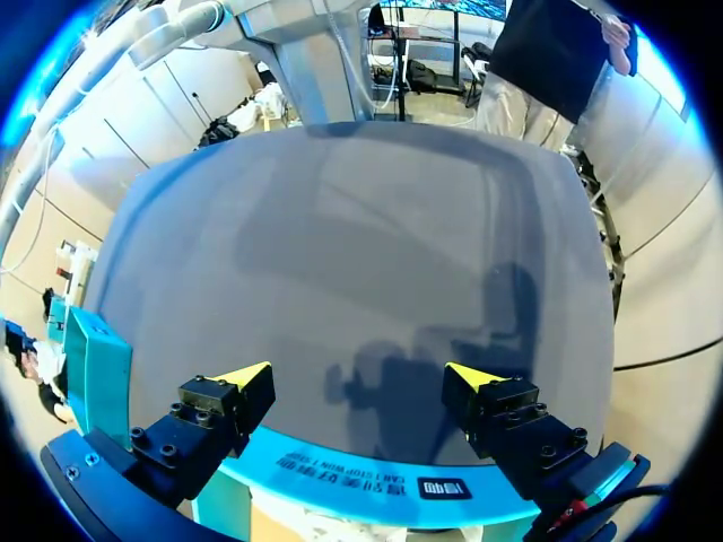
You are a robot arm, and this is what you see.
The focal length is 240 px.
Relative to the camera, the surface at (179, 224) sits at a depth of 18.3 in.
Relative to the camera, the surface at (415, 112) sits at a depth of 63.7 in.
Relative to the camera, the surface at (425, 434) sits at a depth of 9.9 in.
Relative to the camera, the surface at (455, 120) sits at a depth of 60.4 in.
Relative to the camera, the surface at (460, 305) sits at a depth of 12.1 in.
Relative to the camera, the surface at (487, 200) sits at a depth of 14.2 in.
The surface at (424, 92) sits 69.1 in from the camera.
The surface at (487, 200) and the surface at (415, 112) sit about 70.2 in from each other.
